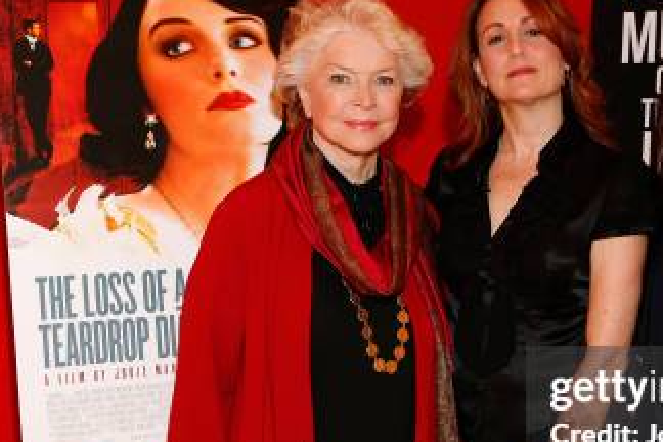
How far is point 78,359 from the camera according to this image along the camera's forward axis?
2.43 metres

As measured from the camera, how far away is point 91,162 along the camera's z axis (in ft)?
7.89

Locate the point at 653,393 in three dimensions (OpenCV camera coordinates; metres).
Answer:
(0.62, 0.33, 2.14)

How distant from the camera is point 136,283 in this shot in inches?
97.0

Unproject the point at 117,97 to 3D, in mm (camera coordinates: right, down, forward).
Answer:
(-444, -257, 2424)

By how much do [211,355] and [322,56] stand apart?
60 centimetres

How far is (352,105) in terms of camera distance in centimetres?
213

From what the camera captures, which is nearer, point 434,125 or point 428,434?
point 428,434

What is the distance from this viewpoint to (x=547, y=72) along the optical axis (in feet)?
7.37

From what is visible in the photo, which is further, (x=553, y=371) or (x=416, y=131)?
(x=416, y=131)

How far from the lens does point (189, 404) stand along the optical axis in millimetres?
2108

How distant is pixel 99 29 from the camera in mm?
2409

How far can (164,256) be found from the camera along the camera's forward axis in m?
2.48

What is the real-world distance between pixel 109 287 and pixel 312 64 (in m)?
0.67

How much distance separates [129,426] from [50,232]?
457 mm

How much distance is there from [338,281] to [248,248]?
177 mm

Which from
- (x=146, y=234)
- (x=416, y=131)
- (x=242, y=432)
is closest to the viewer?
(x=242, y=432)

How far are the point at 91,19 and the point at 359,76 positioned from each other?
2.03 feet

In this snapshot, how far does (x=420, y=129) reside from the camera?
3394 millimetres

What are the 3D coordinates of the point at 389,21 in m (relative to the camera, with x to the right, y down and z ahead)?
(0.11, -0.38, 2.18)

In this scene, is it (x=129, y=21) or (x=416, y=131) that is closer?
(x=129, y=21)

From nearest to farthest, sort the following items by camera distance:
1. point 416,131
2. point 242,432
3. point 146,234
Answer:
point 242,432 < point 146,234 < point 416,131

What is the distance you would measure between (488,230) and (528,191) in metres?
0.12
